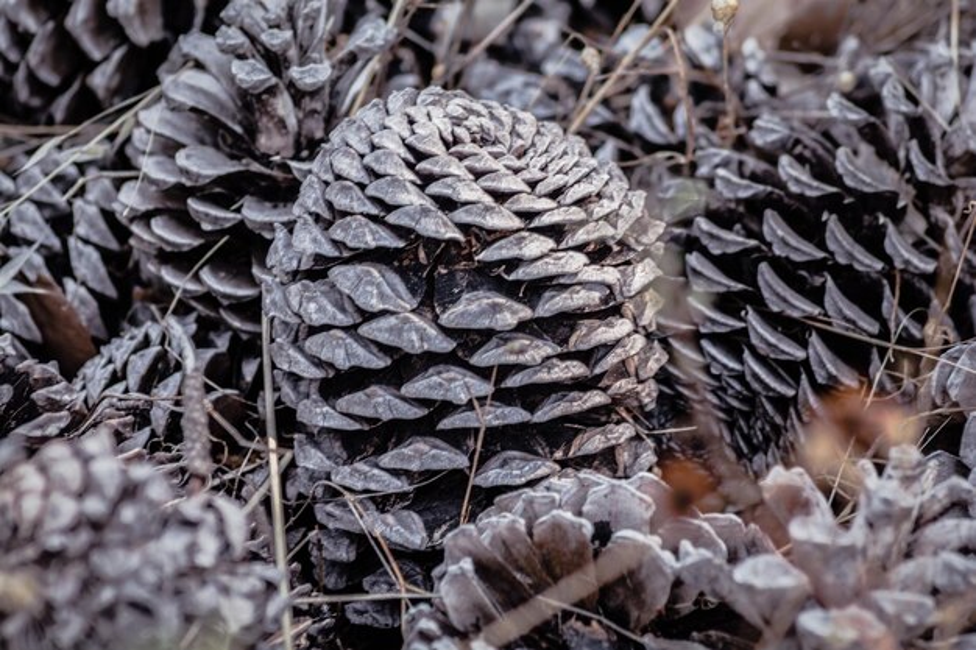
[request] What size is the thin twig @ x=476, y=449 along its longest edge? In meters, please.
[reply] 0.031 m.
